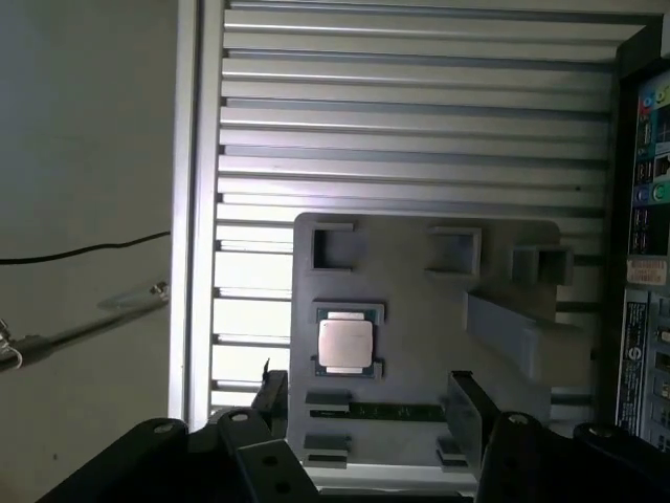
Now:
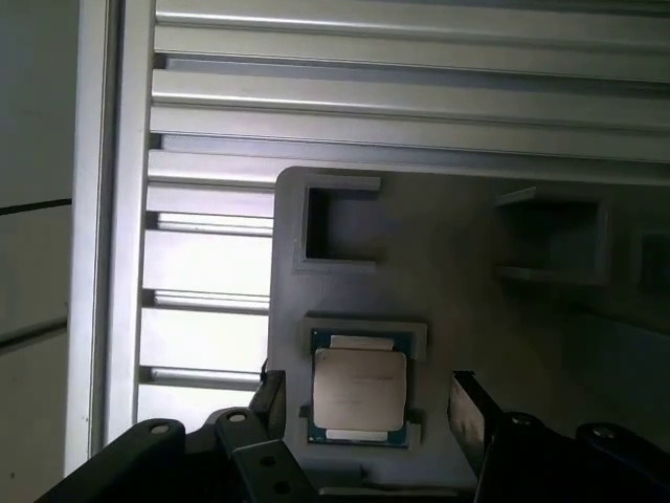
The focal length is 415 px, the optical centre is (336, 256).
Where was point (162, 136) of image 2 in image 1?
[225, 195]
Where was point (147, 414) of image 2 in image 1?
[217, 363]
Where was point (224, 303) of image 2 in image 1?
[263, 294]
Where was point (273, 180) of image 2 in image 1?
[293, 220]
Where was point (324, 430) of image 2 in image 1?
[325, 367]
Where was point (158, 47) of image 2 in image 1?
[222, 141]
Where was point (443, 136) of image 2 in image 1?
[394, 191]
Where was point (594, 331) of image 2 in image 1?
[477, 306]
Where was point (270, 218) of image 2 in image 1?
[291, 243]
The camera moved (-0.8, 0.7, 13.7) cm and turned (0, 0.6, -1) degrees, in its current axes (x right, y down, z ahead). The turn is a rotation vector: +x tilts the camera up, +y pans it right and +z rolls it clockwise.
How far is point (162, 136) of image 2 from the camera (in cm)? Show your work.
In image 1: (225, 195)
Lens distortion: small
Without the rotation = (225, 195) rotated by (0, -0.6, 1) degrees = (221, 193)
Shift in x = 221 - 162 = 59 px
Pixels from centre = 221 - 336 = -115 px
Depth = (focal length * move right - pixels from centre * move ahead) / shift = (415 * (-0.8) - (-115) * 13.7) / 59 = (-332 - (-1575.5)) / 59 = 1243.5 / 59 = 21.1 cm
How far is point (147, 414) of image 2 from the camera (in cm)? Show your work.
In image 1: (217, 363)
Lens distortion: small
Without the rotation = (217, 363) rotated by (0, -0.6, 1) degrees = (210, 361)
Shift in x = 210 - 147 = 63 px
Pixels from centre = 210 - 336 = -126 px
Depth = (focal length * move right - pixels from centre * move ahead) / shift = (415 * (-0.8) - (-126) * 13.7) / 63 = (-332 - (-1726.2)) / 63 = 1394.2 / 63 = 22.1 cm
